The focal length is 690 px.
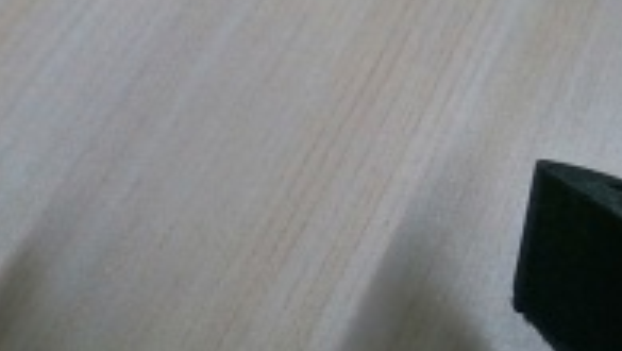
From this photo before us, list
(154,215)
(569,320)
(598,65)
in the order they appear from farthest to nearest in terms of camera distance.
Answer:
(598,65)
(154,215)
(569,320)

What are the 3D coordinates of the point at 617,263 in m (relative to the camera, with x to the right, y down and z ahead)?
(0.033, 0.010, 0.084)

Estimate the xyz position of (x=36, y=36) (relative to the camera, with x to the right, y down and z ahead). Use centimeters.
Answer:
(-5.1, -2.6, 12.1)

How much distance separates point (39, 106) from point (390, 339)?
71 mm

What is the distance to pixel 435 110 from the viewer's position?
0.132 metres

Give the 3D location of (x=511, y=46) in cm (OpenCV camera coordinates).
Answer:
(3.8, -2.5, 14.1)

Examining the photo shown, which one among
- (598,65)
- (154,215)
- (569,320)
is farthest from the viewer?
(598,65)

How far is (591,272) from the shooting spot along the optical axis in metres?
0.088

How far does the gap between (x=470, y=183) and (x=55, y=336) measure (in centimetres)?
7.5

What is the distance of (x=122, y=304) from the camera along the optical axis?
0.107m

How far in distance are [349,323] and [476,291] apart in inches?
0.88

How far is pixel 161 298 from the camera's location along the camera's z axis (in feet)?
0.357

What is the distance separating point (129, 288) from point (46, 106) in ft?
0.118

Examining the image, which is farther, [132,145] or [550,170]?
[132,145]

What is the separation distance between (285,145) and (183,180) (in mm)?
19

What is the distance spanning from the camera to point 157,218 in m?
0.113

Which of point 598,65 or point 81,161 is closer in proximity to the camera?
point 81,161

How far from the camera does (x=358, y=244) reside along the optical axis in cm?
11.9

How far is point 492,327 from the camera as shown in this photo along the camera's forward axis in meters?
0.119

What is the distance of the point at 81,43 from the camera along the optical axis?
0.401ft

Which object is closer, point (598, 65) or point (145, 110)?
point (145, 110)

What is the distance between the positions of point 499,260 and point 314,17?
0.181ft

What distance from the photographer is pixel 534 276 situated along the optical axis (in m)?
0.097
